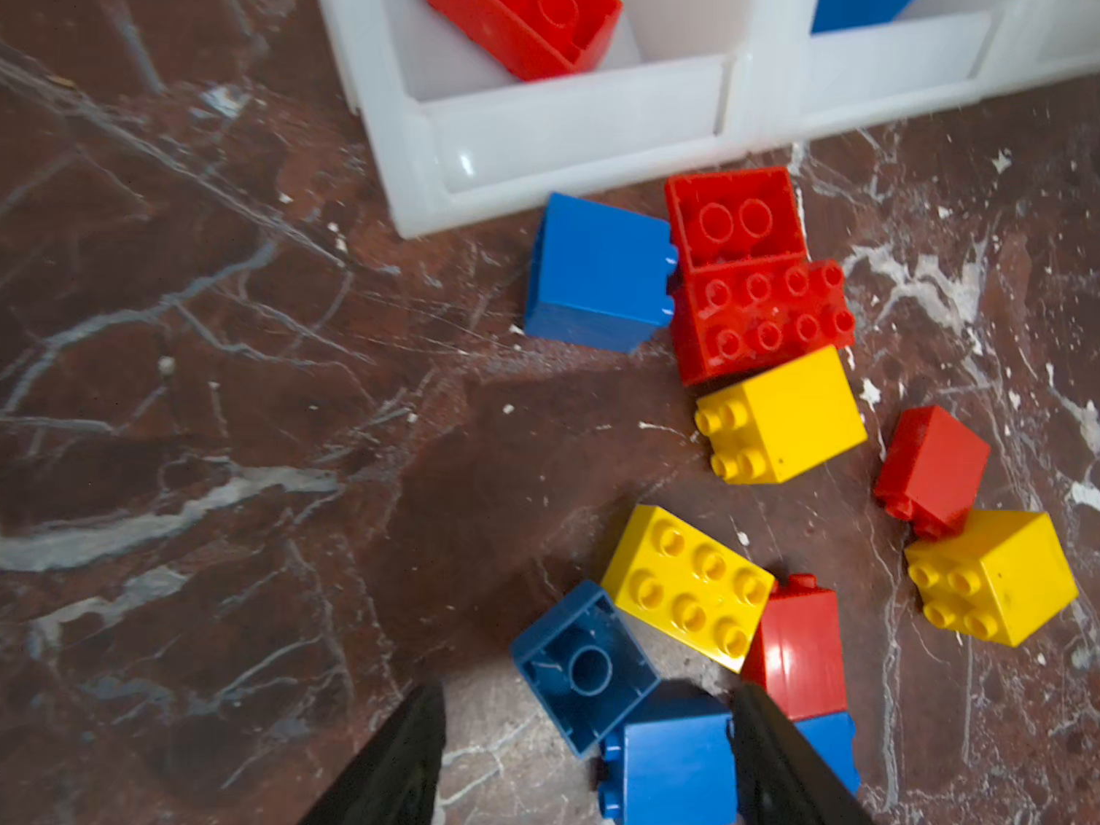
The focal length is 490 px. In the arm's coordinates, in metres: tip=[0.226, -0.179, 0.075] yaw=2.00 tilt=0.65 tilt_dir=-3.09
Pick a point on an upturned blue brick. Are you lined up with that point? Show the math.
Upturned blue brick: pixel (582, 668)
Spot straight below the gripper: (535, 644)
Offset right in the image ≈ 0.015 m
Offset up in the image ≈ -0.008 m
Image right, in the arm's axes = (cos(yaw), sin(yaw)) = (cos(2.00), sin(2.00)) = (-0.416, 0.909)
Image up, in the arm's axes = (-sin(yaw), cos(yaw)) = (-0.909, -0.416)
Move = offset right × image right + offset up × image up = 0.015 × (-0.416, 0.909) + (-0.008) × (-0.909, -0.416) = (0.001, 0.017) m
Goal = tip + move = (0.226, -0.179) + (0.001, 0.017) = (0.227, -0.162) m
Length of the move = √(0.001² + 0.017²) = 0.017 m
Lined up (within 0.02 m)? 0.017 < 0.02, so yes
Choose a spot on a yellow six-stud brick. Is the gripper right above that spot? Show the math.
Yellow six-stud brick: pixel (689, 584)
Spot straight below the gripper: (535, 644)
Offset right in the image ≈ 0.049 m
Offset up in the image ≈ 0.014 m
Image right, in the arm's axes = (cos(yaw), sin(yaw)) = (cos(2.00), sin(2.00)) = (-0.416, 0.909)
Image up, in the arm's axes = (-sin(yaw), cos(yaw)) = (-0.909, -0.416)
Move = offset right × image right + offset up × image up = 0.049 × (-0.416, 0.909) + 0.014 × (-0.909, -0.416) = (-0.033, 0.039) m
Goal = tip + move = (0.226, -0.179) + (-0.033, 0.039) = (0.193, -0.140) m
Length of the move = √((-0.033)² + 0.039²) = 0.051 m
Lined up (within 0.02 m)? 0.051 ≥ 0.02, so no
